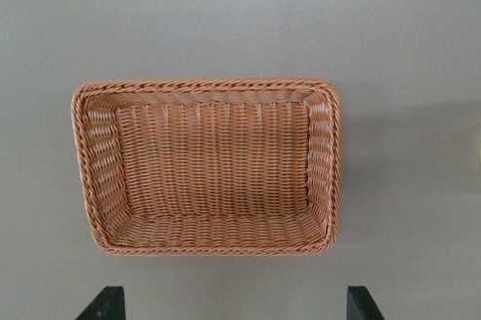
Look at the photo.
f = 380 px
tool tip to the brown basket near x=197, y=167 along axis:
0.391 meters
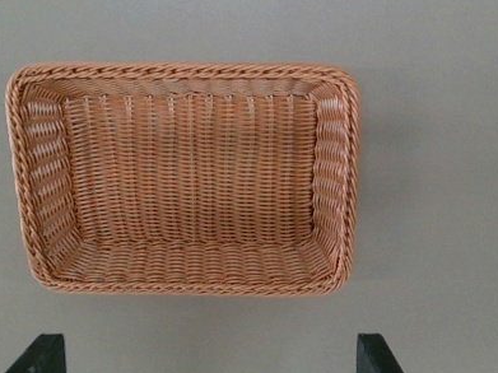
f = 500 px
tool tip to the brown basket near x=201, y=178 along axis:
0.391 meters
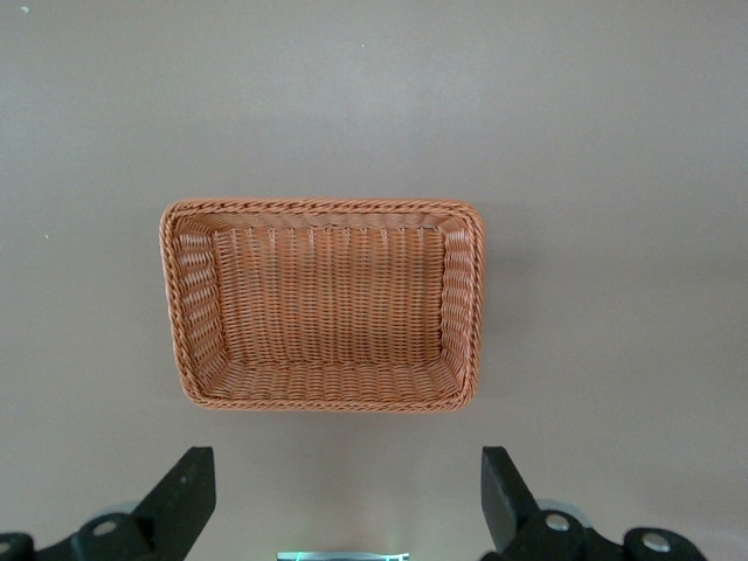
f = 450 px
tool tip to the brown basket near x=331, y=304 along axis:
0.391 meters
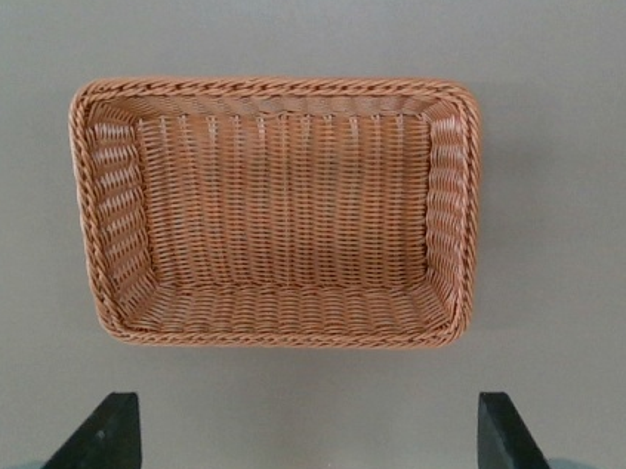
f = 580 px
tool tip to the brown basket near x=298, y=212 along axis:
0.391 meters
